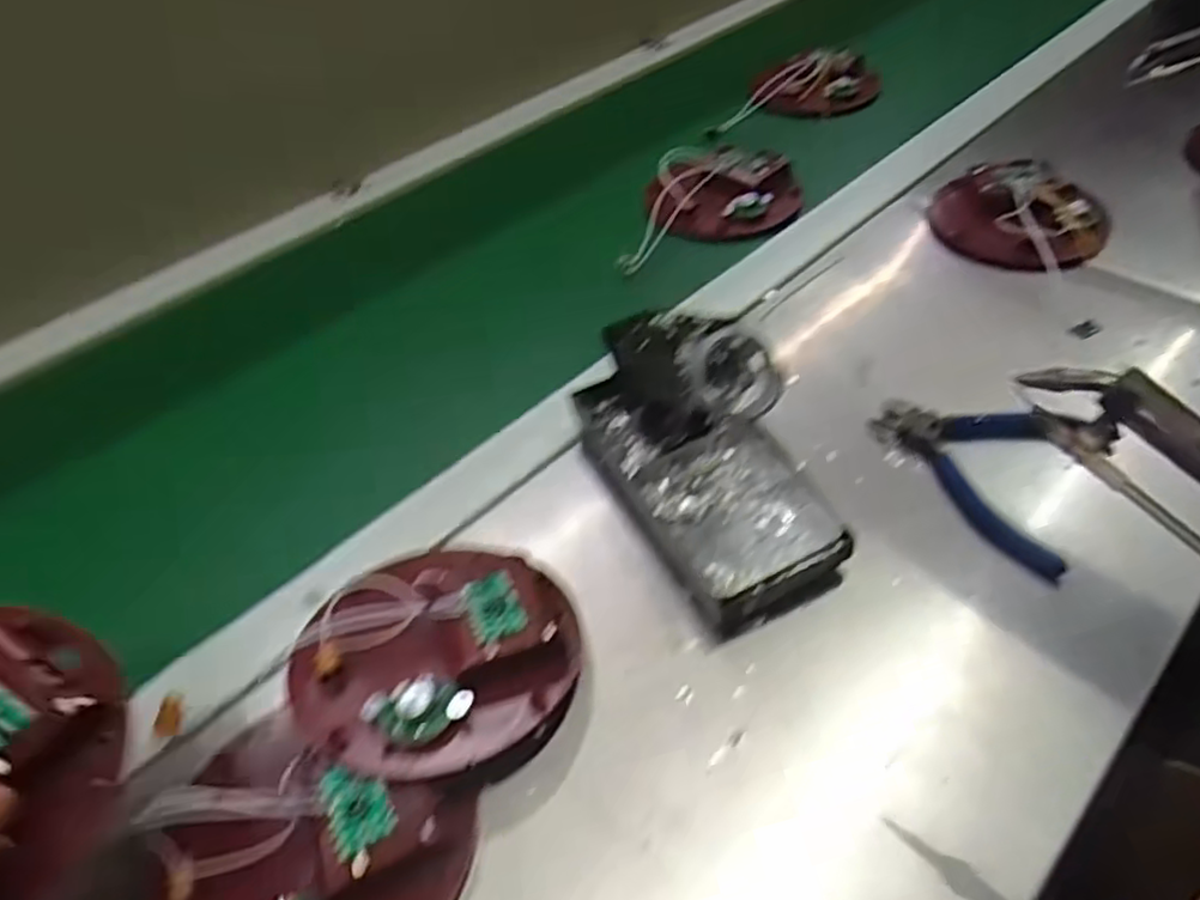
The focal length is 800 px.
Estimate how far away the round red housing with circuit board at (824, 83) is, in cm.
76.9
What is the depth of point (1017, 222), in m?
0.57
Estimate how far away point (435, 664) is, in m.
0.33
